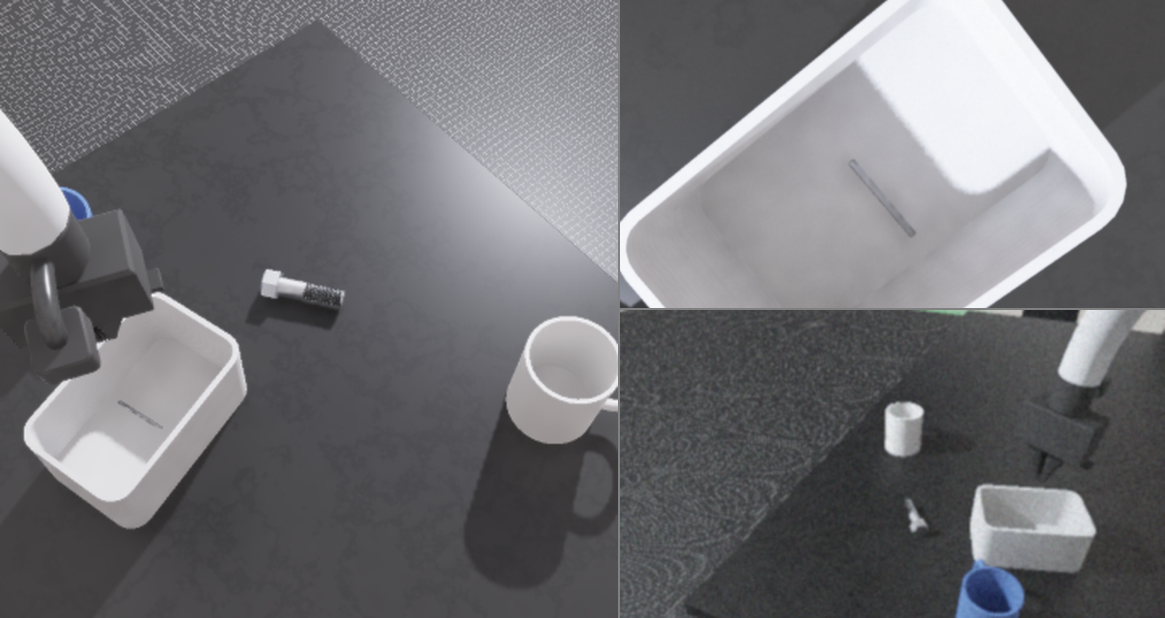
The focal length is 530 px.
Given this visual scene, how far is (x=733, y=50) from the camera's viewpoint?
25.4cm

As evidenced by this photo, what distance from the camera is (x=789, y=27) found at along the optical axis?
0.25 meters

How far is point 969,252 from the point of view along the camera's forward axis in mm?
234

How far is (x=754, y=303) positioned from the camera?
252 mm

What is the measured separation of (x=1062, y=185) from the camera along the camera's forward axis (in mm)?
228

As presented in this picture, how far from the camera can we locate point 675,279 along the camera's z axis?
0.21m

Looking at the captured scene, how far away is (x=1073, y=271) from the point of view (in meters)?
0.27
